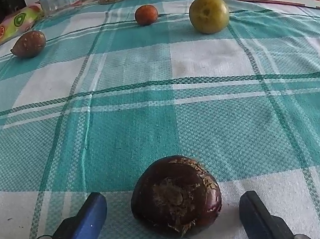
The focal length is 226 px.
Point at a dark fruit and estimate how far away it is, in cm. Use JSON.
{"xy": [176, 196], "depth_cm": 10.0}
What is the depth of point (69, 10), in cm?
38.5
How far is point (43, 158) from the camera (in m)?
0.153
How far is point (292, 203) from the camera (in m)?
0.114
